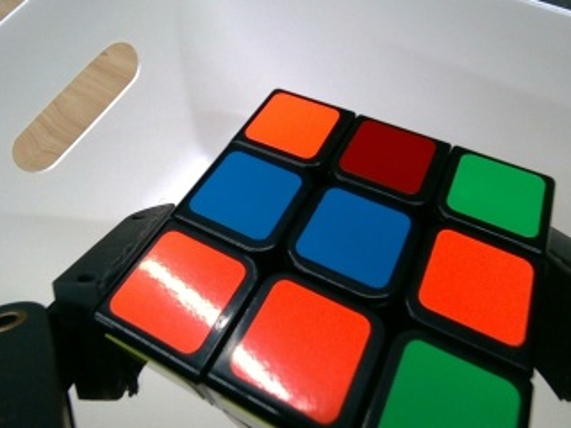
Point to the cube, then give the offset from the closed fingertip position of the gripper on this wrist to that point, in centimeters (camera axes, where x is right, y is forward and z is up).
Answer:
[338,259], offset (-0.2, -4.4, -0.2)

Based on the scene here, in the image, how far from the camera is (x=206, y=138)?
284mm

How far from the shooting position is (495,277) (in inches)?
2.57

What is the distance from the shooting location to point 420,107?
0.602 ft

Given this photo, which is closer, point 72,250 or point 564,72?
point 564,72

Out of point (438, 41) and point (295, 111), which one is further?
point (438, 41)

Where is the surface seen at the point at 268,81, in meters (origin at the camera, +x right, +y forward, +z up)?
(-0.010, 0.241, 0.082)

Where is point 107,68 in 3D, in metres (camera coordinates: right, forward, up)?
(-0.161, 0.354, 0.132)

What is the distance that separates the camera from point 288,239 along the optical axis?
0.07 meters

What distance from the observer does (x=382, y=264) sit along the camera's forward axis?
2.65 inches

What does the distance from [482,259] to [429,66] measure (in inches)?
4.76

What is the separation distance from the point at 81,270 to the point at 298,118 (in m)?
0.05

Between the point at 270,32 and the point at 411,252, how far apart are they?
0.17 m

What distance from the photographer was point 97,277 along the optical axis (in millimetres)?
68

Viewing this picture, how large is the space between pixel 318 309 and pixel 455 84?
5.41 inches

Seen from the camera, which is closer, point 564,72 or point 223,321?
point 223,321

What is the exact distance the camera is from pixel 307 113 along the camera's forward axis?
0.09 meters

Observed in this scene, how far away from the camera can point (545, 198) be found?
74 millimetres
